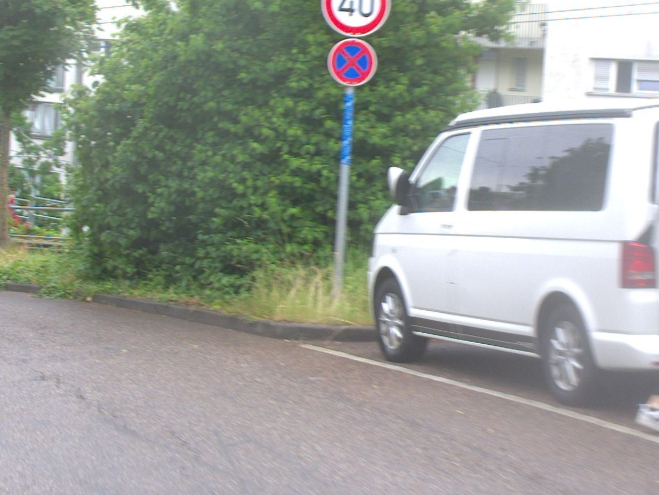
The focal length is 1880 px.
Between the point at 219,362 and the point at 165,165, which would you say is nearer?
the point at 219,362

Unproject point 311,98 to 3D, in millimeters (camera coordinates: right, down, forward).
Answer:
(-168, -1413, 17933)

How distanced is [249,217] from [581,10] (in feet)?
118

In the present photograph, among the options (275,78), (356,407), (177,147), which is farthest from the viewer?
(177,147)

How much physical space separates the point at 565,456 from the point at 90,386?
480 centimetres

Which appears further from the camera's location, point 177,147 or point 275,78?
point 177,147

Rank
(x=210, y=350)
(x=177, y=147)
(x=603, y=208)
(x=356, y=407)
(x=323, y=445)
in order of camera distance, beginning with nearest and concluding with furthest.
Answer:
(x=323, y=445) → (x=603, y=208) → (x=356, y=407) → (x=210, y=350) → (x=177, y=147)

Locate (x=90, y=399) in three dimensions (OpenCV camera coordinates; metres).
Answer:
(-1.69, 1.06, 13.30)

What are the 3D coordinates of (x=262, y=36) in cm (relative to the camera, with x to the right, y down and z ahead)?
(-65, -204, 1838)

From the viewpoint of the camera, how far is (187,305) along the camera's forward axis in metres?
19.5

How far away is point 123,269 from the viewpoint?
22.2m

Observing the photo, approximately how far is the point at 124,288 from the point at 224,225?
241 centimetres

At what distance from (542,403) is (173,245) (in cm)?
986

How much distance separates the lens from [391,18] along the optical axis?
16797mm

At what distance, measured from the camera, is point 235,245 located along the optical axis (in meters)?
19.1

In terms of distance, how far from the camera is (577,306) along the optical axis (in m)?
12.4

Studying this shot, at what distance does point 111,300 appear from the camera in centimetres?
2128

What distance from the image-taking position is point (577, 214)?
11.9 metres

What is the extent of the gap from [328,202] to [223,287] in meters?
3.40

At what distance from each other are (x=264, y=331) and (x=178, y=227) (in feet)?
14.7

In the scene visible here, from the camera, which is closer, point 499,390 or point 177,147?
point 499,390

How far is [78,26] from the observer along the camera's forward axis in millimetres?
24637

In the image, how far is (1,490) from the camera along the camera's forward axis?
372 inches
